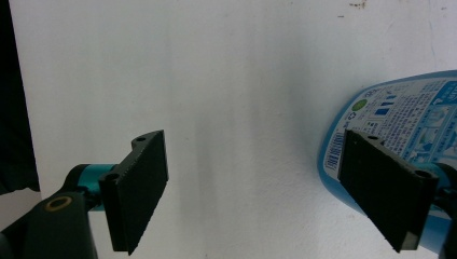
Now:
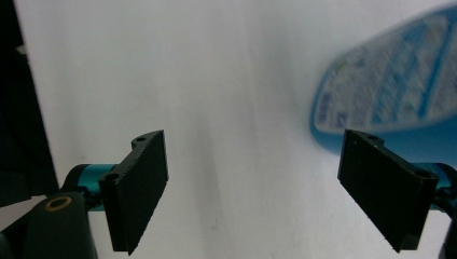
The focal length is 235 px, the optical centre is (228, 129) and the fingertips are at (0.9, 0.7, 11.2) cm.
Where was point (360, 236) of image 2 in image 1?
out of view
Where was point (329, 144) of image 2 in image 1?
[338, 190]
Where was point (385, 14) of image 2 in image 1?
[414, 49]
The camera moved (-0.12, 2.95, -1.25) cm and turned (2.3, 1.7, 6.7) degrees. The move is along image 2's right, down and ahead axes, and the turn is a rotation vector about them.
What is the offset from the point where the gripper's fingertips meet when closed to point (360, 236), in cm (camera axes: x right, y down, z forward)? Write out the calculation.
In image 1: out of view, so can't triangulate
Depth by eye ≈ 20.5 cm
Right of the camera ≈ 11.7 cm
Down from the camera ≈ 9.5 cm
Offset = (right, down, depth) - fingertips = (11.7, 9.5, 20.5) - (0.9, 0.7, 11.2) = (10.8, 8.8, 9.3) cm
Between the fingers? no
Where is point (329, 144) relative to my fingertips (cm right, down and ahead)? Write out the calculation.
In image 1: (338, 190)
Lens distortion: small
Corrected for the turn = (338, 190) rotated by (-2.3, -1.7, -6.7) degrees = (338, 186)
Parallax in y = 186 - 144 = 42 px
Pixels from centre = 186 - 129 = 57 px
Depth = (focal length * move down - pixels from centre * move ahead) / parallax = (235 * 2.95 - 57 * (-1.25)) / 42 = (693.25 - (-71.25)) / 42 = 764.5 / 42 = 18.2 cm
Right of the camera = (x - centre x) * depth / focal length = (329 - 228) * 18.2 / 235 = 7.8 cm
Down from the camera = (y - centre y) * depth / focal length = (144 - 129) * 18.2 / 235 = 1.2 cm
Offset = (right, down, depth) - fingertips = (7.8, 1.2, 18.2) - (0.9, 0.7, 11.2) = (6.9, 0.5, 7.0) cm
Between the fingers? no
